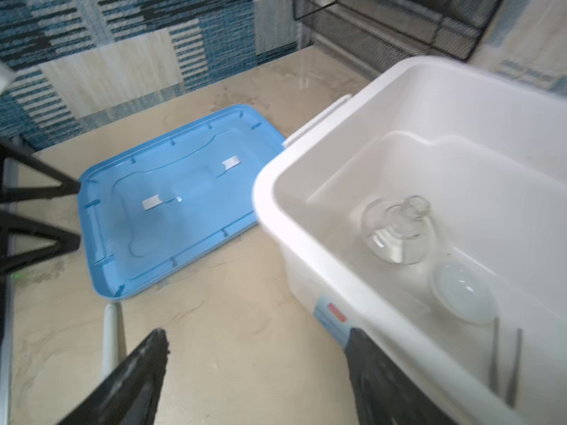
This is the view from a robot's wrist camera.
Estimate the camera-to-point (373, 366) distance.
Roughly 79 mm from the viewpoint.

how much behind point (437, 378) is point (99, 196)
250 mm.

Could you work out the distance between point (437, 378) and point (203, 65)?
Somewhere around 671 mm.

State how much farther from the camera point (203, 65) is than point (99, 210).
It's 231 mm deeper.

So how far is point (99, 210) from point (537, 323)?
561 mm

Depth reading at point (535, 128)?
It's about 229 mm away.

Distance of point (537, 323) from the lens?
Maybe 284 mm.

